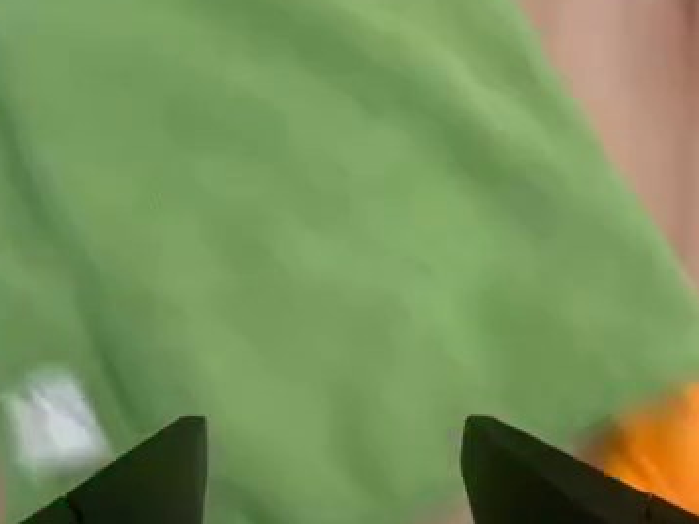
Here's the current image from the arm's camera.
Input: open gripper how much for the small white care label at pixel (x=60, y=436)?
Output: 19 millimetres
